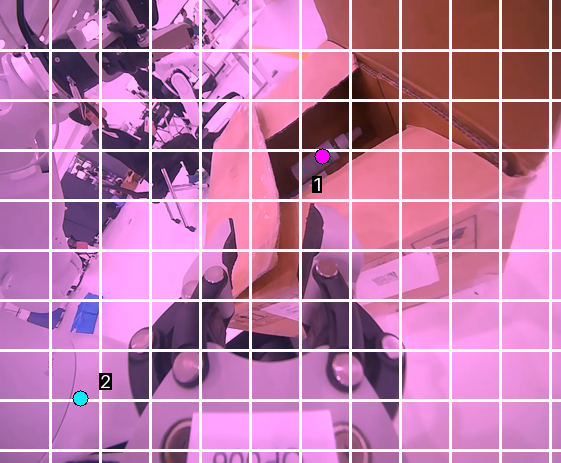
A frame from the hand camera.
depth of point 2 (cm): 28
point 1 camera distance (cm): 33
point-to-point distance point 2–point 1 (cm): 51
